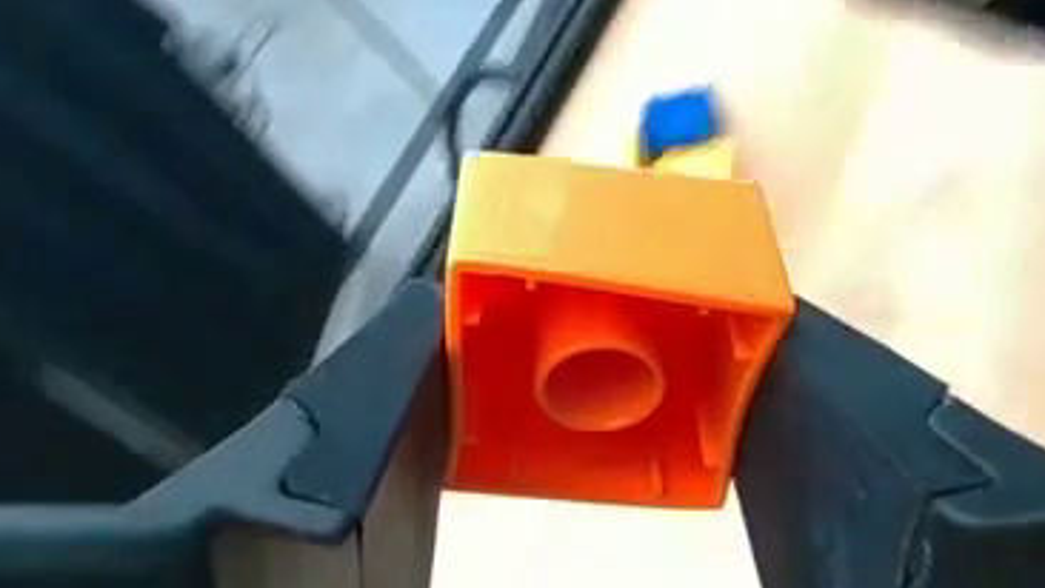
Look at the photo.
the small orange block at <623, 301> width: 3.1 cm
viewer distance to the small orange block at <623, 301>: 9.2 cm
